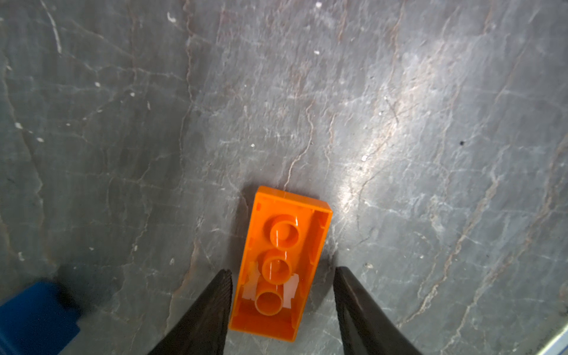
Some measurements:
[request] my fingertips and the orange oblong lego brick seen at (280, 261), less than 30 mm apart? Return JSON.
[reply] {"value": true}
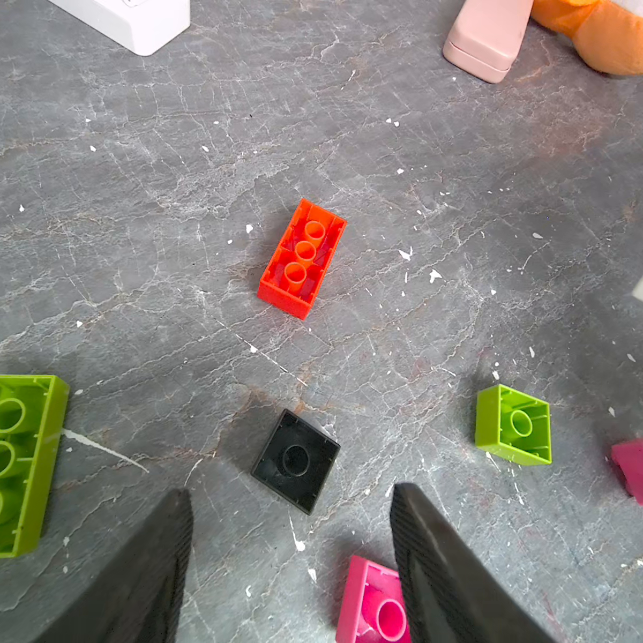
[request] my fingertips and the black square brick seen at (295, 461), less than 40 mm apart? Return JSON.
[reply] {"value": false}
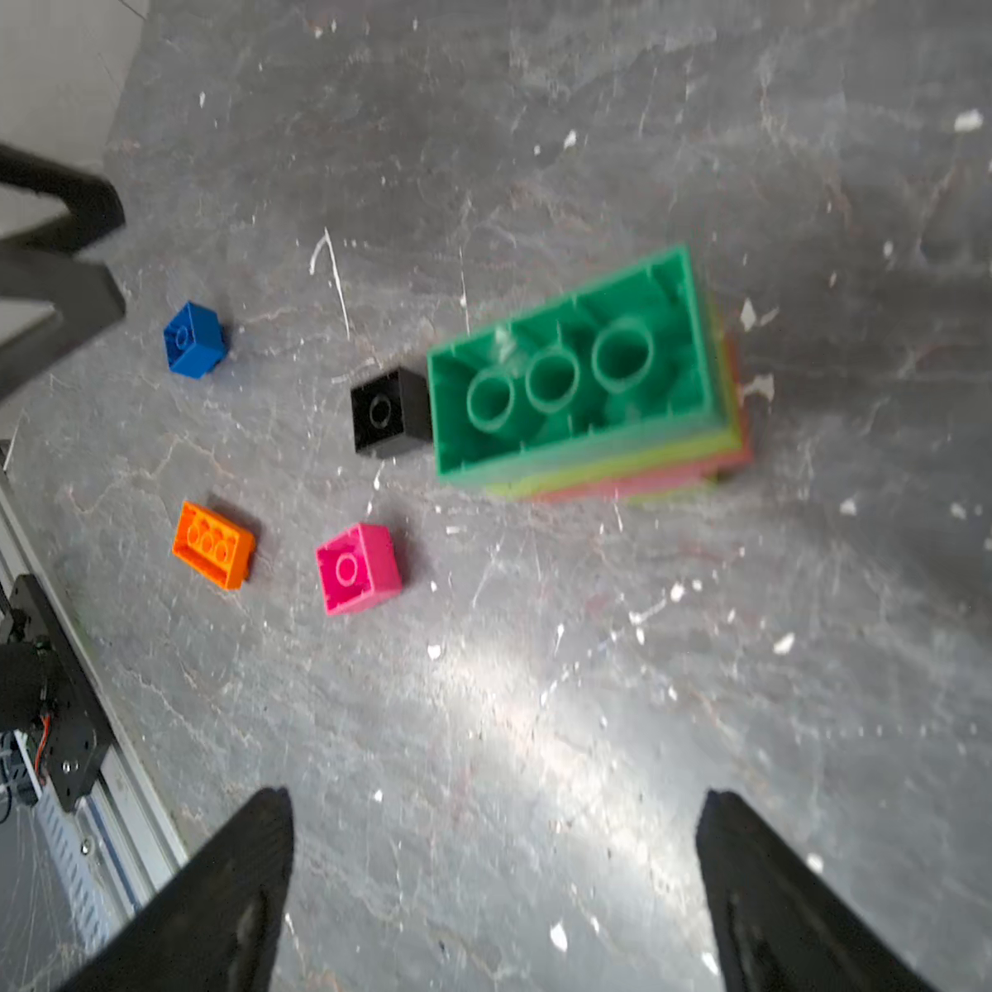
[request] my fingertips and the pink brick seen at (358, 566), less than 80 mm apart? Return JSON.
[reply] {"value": false}
